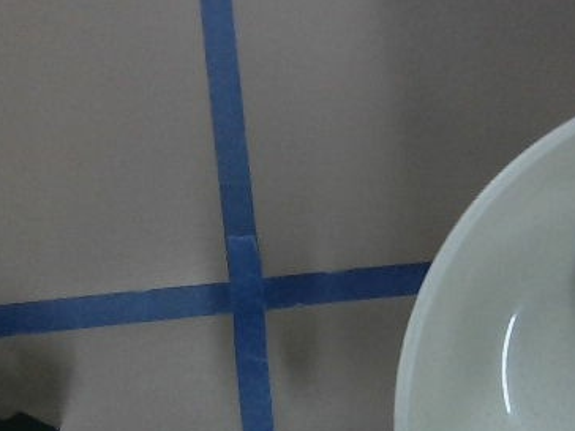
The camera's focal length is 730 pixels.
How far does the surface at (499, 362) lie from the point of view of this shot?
About 207 mm.
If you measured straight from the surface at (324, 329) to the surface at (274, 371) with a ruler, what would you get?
About 20 mm.
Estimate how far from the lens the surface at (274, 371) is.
About 224 mm.
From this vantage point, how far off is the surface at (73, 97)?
About 230 mm.
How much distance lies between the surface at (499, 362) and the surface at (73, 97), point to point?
About 149 mm.
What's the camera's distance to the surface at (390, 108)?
About 222 mm.
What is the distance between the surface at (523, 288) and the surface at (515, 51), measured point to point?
About 72 mm.
